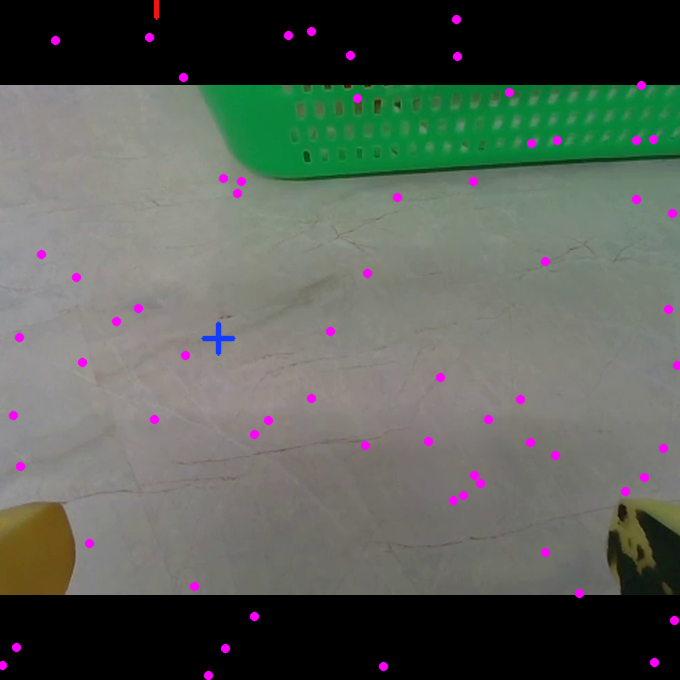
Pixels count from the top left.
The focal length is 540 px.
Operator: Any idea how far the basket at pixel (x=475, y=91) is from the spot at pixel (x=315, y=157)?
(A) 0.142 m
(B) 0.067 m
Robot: B
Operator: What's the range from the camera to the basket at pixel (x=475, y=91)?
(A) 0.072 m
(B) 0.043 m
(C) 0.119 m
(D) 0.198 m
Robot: D
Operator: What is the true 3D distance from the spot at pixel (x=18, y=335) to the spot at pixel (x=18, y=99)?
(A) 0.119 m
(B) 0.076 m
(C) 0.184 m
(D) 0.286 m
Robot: C
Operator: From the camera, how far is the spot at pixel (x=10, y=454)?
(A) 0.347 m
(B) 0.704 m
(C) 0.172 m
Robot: C
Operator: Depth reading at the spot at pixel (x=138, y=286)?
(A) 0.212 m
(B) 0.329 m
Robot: A
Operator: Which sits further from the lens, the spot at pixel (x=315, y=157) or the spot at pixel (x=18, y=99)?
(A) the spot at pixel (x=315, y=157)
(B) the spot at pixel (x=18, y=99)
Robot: B
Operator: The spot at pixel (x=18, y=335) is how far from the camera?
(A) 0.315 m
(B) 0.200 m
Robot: B
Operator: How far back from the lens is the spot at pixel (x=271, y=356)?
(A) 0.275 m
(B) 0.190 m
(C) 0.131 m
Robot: B
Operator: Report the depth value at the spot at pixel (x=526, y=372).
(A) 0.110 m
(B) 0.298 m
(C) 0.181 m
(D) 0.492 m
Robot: C
